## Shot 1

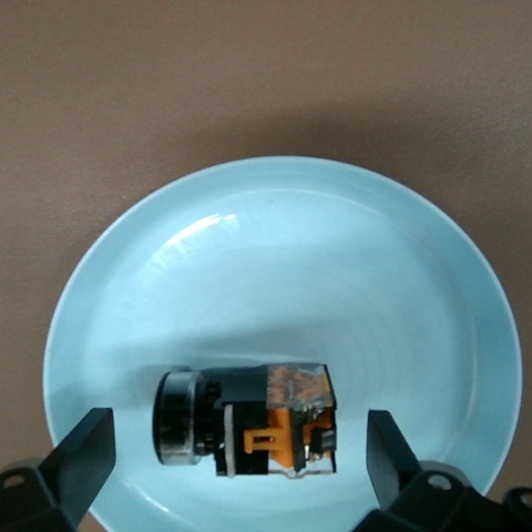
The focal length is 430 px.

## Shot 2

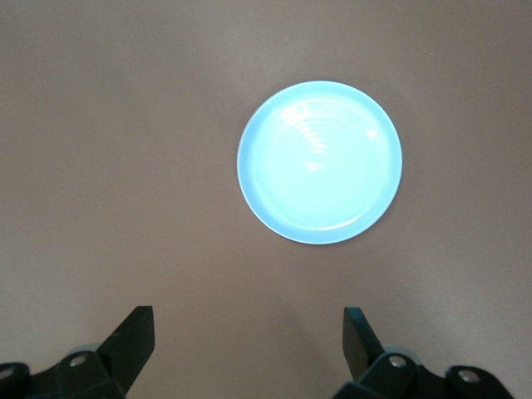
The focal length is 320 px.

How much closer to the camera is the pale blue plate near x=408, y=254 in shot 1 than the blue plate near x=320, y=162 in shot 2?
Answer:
213mm
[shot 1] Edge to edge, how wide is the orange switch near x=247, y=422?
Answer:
about 40mm
